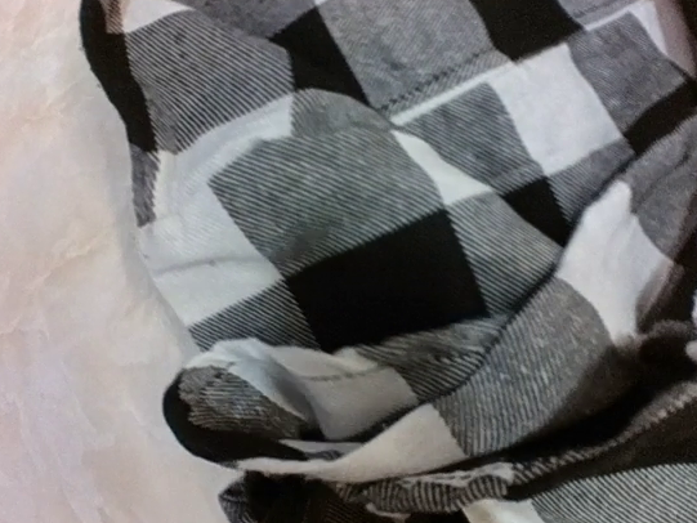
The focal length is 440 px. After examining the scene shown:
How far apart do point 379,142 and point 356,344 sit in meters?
0.042

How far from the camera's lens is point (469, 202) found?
8.7 centimetres

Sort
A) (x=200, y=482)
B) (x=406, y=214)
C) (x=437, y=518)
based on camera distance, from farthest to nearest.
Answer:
(x=200, y=482) → (x=406, y=214) → (x=437, y=518)

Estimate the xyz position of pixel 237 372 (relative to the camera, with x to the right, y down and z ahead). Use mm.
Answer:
(-23, 24, 89)

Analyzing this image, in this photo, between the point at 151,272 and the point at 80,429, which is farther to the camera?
the point at 80,429

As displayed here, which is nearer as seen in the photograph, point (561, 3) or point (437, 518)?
point (437, 518)

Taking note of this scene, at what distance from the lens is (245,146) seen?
8.3 cm

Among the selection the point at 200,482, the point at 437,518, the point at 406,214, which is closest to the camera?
the point at 437,518

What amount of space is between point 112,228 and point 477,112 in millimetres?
107

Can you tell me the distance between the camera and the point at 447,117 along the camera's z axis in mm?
106

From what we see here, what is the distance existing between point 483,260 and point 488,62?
5.6cm

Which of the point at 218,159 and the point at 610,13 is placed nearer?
the point at 218,159

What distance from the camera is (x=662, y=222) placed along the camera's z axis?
0.303 feet

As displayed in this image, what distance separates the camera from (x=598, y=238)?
0.093m

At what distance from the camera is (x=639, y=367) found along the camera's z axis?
0.267ft

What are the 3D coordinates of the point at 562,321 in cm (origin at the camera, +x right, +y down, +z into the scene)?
(4.4, 1.3, 8.3)

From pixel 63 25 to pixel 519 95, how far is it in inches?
6.19

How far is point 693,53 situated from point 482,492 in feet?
0.486

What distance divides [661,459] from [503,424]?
34 millimetres

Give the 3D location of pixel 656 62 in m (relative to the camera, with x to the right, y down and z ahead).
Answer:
(0.107, -0.068, 0.115)

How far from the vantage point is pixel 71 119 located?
11.8 cm

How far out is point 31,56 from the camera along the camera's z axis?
4.75 inches

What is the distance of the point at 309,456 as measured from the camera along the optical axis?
3.16 inches
